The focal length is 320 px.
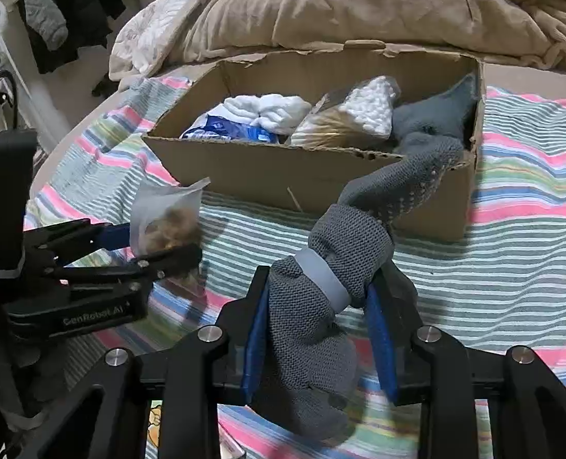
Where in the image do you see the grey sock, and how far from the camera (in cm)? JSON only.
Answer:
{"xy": [323, 318], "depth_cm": 9.9}

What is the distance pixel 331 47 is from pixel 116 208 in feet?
1.304

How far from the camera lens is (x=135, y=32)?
27.10 inches

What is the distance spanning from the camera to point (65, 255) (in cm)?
19.4

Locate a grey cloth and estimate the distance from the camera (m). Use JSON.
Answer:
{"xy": [432, 115], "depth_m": 0.180}

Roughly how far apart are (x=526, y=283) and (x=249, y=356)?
15.0 centimetres

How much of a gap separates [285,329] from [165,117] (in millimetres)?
237

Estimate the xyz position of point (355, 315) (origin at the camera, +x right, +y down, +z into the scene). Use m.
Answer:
(0.041, 0.050, 0.176)

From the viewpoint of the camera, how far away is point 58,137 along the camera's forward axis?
56.22 inches

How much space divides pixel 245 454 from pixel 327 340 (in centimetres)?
12.7

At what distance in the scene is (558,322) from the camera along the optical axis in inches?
4.42

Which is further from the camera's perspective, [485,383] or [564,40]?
[564,40]

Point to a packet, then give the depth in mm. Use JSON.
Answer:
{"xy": [348, 115], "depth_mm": 197}

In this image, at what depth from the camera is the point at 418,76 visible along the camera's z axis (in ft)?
0.675

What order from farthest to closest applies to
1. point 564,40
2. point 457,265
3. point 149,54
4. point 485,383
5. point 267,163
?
point 149,54
point 564,40
point 267,163
point 457,265
point 485,383

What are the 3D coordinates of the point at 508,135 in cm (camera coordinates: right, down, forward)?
(18.8, -7.5, 21.0)

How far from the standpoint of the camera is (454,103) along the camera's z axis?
0.187 m

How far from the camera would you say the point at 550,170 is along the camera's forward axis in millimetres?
185

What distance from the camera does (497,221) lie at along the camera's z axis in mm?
161

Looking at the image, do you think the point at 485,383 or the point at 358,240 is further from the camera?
the point at 358,240
